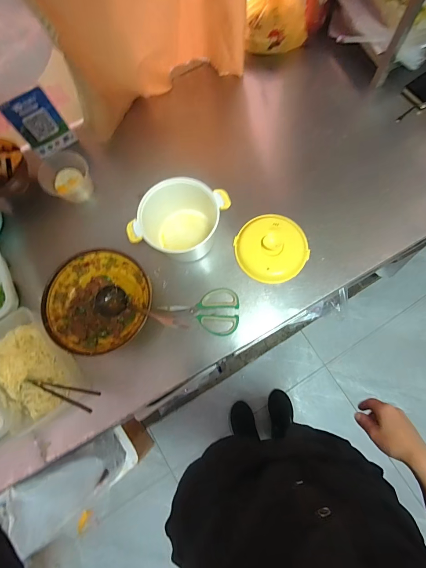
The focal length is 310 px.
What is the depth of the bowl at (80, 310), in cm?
68.0
